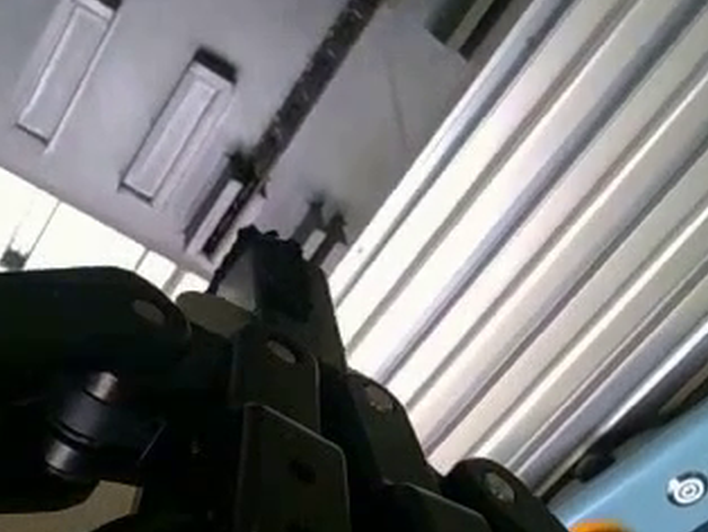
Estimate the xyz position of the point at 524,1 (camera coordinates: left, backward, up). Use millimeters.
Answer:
(-54, -304, 85)

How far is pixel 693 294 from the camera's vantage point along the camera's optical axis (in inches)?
15.30

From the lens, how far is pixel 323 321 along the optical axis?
146mm

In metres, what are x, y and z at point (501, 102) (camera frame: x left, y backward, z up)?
(-0.053, -0.343, 0.060)

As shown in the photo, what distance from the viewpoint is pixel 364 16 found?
12.39 inches

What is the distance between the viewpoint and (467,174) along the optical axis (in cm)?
35.4

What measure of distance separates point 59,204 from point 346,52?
122mm

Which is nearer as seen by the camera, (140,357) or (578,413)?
(140,357)

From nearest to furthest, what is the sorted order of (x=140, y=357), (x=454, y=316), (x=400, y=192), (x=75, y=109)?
(x=140, y=357) → (x=75, y=109) → (x=400, y=192) → (x=454, y=316)

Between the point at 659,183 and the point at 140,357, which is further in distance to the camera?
the point at 659,183

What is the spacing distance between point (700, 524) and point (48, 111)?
31.6 centimetres

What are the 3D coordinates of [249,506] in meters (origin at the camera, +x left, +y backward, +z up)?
(0.010, -0.081, -0.022)

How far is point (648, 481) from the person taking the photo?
38.0cm

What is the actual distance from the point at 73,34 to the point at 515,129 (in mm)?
165

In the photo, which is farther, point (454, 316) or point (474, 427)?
point (474, 427)

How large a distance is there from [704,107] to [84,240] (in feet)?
0.789

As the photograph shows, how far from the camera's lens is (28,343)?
0.304 feet

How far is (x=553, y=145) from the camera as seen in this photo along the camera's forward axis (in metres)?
0.353

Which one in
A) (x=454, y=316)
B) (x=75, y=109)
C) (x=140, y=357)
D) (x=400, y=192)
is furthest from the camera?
(x=454, y=316)

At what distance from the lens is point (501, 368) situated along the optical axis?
39.3 cm

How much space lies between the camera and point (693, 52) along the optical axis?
34.5 cm

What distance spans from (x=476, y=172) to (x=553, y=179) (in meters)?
0.030

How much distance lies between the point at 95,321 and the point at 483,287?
0.934 ft
